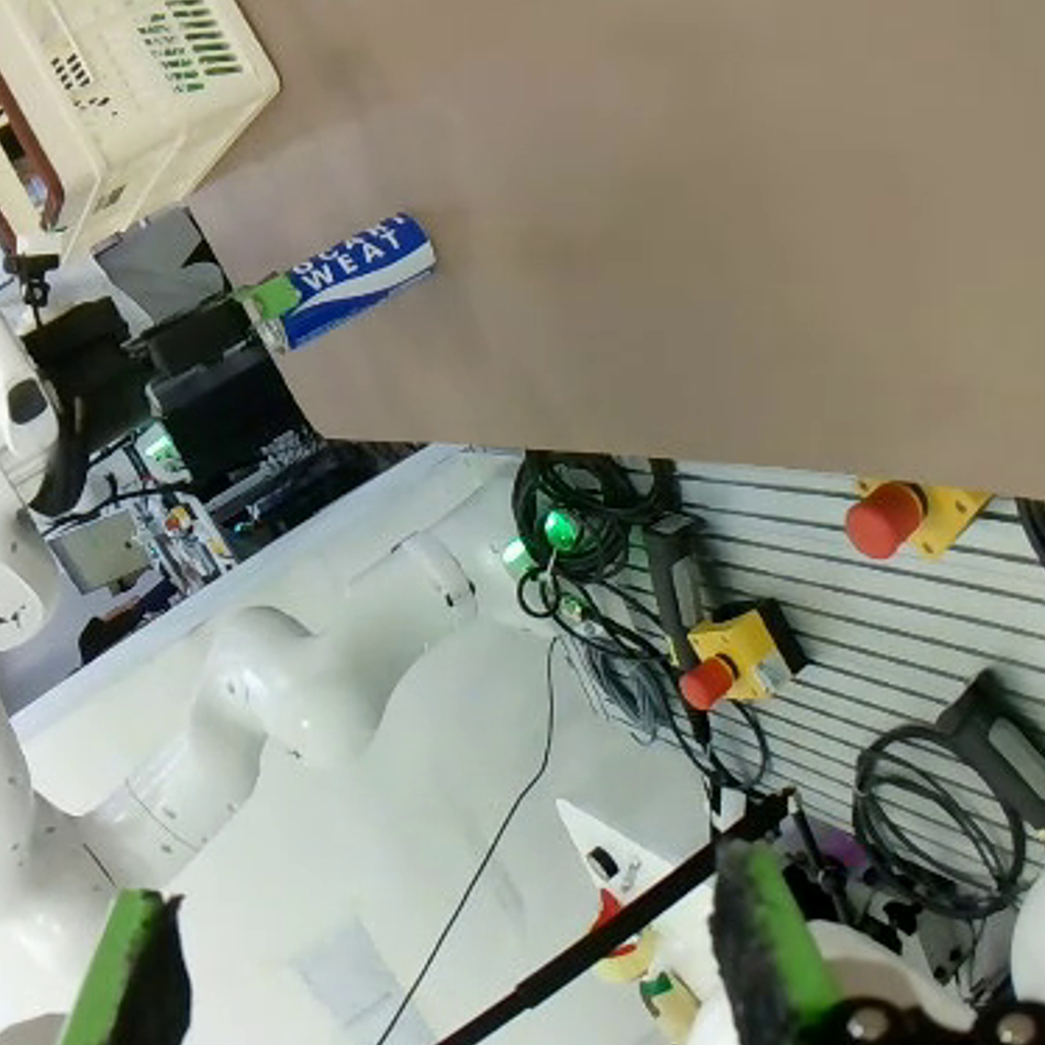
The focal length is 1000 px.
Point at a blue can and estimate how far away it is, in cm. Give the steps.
Location: (356, 275)
Edge pixels: (324, 248), (360, 312)
Size in pixels = sqrt((360 - 324)^2 + (312 - 248)^2) = 73 px
Physical size ≈ 5.3 cm
Distance = focal length * physical size / size in pixels = 1000 * 5.3 / 73 = 72.6 cm
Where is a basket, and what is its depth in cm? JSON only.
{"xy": [101, 60], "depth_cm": 65.6}
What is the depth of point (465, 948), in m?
2.292
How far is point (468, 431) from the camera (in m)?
0.831
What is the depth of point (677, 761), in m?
1.290
